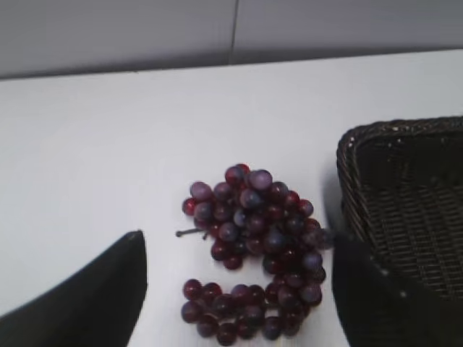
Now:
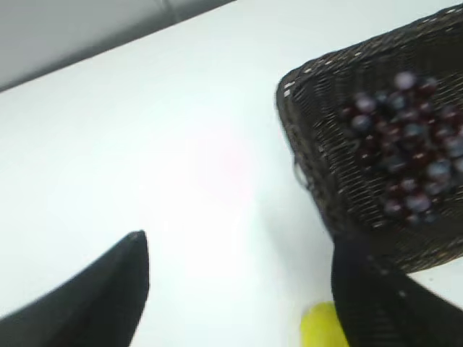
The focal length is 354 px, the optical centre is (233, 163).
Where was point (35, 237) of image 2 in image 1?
out of view
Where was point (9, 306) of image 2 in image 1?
out of view
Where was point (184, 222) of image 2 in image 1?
hidden
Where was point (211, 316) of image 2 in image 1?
out of view
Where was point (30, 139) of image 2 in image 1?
out of view
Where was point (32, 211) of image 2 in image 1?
out of view
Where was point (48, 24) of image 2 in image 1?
out of view
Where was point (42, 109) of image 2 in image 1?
out of view
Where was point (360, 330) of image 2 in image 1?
on the gripper
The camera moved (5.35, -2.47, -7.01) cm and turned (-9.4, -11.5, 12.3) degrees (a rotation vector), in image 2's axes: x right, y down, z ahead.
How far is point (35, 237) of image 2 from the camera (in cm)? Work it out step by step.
In image 1: out of view, so can't triangulate
Depth: about 41.5 cm
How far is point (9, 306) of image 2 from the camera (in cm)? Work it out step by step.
In image 1: out of view, so can't triangulate
Depth: about 40.7 cm
